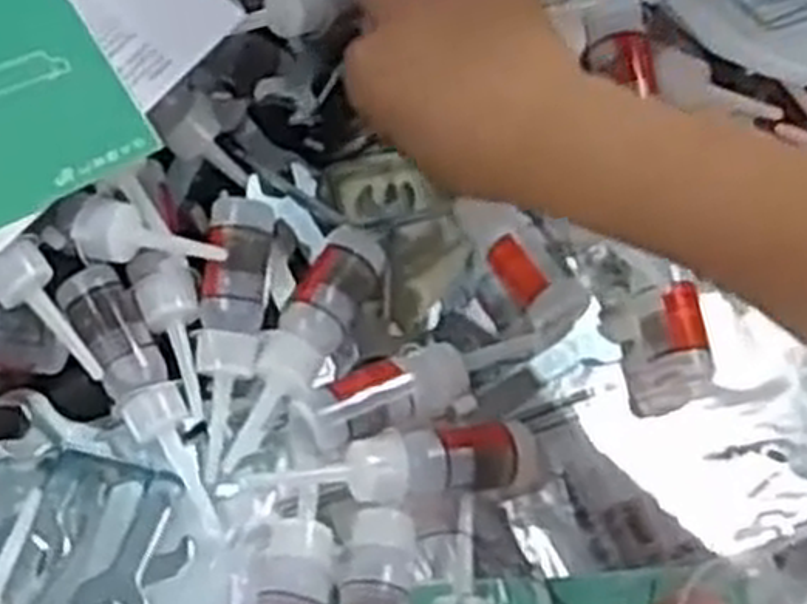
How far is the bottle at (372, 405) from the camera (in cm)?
47.3
